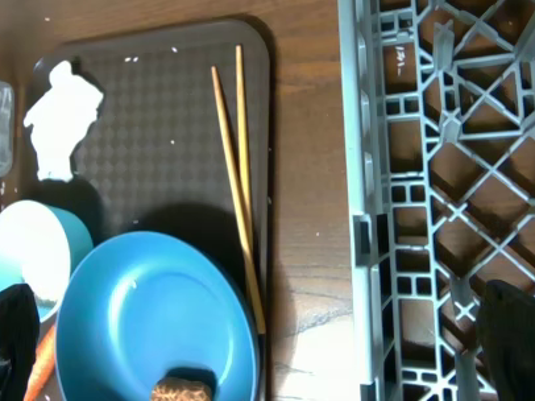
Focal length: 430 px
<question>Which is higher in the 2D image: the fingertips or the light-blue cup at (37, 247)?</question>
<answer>The light-blue cup at (37, 247) is higher in the 2D image.</answer>
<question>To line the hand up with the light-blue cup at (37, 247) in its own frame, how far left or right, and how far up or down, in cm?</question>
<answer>The gripper should go 24.3 centimeters to the left and 20.3 centimeters down.</answer>
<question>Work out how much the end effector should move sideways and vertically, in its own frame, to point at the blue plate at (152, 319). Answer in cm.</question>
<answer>Aligning the claw with the blue plate at (152, 319) in the end effector's frame takes 10.5 centimeters to the left and 23.5 centimeters down.</answer>
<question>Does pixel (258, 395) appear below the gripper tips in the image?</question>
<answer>Yes.</answer>
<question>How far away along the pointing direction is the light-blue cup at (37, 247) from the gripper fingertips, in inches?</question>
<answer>12.0 inches ahead.</answer>
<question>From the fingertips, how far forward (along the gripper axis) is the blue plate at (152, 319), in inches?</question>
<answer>Close to 9.3 inches.</answer>
